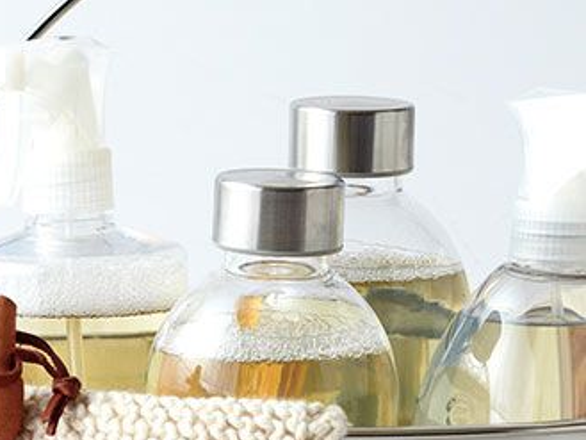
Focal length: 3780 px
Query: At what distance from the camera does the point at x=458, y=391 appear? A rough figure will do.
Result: The point at x=458, y=391 lies at roughly 125 cm from the camera.
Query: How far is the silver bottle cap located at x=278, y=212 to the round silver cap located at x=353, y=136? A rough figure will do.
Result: Measured in 3D, the distance from the silver bottle cap located at x=278, y=212 to the round silver cap located at x=353, y=136 is 14 cm.
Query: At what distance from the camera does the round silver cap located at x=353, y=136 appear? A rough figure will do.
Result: The round silver cap located at x=353, y=136 appears at a camera distance of 132 cm.
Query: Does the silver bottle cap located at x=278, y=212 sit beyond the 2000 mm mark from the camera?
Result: Nope
